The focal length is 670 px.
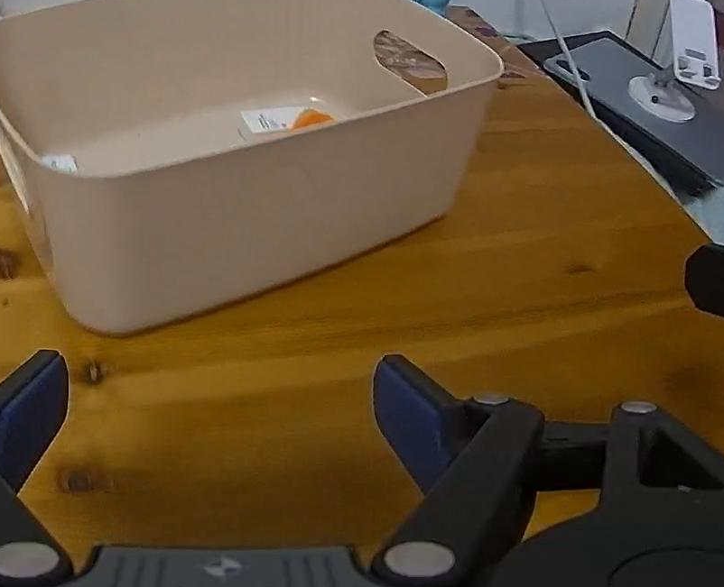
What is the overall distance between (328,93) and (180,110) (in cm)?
12.6

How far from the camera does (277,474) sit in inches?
12.28

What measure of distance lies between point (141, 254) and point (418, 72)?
0.294 metres

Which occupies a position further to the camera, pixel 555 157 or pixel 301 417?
pixel 555 157

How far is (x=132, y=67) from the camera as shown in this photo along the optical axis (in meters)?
0.438

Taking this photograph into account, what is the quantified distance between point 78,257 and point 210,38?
0.246 metres

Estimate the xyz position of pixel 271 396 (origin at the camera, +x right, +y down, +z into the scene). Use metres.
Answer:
(-0.045, 0.053, 0.343)

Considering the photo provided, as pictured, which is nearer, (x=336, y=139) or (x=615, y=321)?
(x=336, y=139)

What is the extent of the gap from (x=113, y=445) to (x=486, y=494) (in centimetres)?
26.3

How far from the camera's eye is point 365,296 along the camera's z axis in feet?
1.336

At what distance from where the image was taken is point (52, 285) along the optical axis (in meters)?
0.339

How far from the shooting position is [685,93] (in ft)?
2.678

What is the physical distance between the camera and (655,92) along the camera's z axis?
0.790 metres

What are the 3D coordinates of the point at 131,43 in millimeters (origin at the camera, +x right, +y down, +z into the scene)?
(-158, -174, 426)

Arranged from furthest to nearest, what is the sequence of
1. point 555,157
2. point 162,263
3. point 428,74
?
point 555,157 > point 428,74 > point 162,263

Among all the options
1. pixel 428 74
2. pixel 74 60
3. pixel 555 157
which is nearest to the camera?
pixel 74 60

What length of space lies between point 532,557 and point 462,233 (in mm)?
411

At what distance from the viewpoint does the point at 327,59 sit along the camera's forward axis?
1.716 ft

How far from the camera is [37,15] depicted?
36.6 centimetres

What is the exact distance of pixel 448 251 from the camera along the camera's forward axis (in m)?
0.452

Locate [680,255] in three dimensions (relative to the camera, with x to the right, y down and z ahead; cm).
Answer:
(25.7, -2.2, 49.8)
